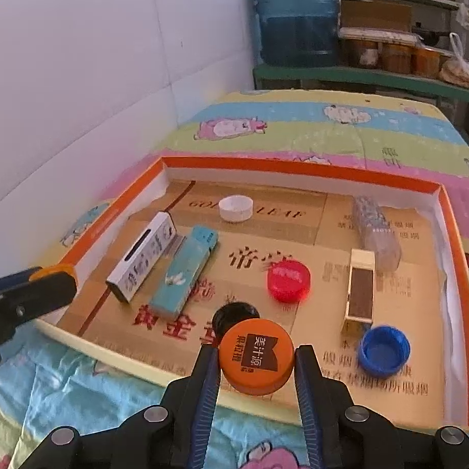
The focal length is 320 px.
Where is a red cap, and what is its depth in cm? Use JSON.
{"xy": [288, 280], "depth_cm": 21.0}
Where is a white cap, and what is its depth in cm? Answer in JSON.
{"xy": [236, 207], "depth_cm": 27.5}
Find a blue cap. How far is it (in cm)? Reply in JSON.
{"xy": [384, 350], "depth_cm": 17.8}
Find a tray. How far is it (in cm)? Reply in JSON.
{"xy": [296, 165], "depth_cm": 29.5}
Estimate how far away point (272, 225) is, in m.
0.272
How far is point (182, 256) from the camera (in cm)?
23.3
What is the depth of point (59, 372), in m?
0.185
